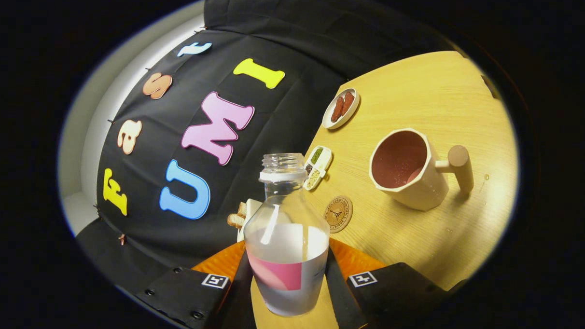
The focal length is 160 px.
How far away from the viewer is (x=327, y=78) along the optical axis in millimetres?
858

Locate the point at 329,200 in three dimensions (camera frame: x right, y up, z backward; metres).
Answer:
(0.097, -0.106, -0.394)

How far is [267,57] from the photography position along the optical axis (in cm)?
75.7

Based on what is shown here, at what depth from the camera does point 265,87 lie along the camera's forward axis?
0.755m

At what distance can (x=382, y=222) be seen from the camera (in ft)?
0.708

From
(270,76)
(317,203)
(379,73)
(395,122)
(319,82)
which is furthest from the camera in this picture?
(319,82)

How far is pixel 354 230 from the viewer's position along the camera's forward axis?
0.261 m

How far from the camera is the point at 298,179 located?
9.8cm

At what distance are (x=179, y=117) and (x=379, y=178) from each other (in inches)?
35.02

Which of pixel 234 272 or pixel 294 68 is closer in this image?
pixel 234 272

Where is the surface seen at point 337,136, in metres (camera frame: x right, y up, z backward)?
(0.166, 0.120, -0.567)

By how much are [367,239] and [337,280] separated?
0.193 meters

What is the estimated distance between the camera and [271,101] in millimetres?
763

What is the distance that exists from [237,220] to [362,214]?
370 millimetres

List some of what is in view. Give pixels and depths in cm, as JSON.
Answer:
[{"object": "cup", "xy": [407, 168], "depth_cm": 20.0}, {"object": "open bottle", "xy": [286, 235], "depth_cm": 8.7}, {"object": "coaster", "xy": [338, 214], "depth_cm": 32.2}]

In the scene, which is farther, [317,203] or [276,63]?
[276,63]

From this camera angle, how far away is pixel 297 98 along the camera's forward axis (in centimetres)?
80.1

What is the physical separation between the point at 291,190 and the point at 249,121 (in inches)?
28.32
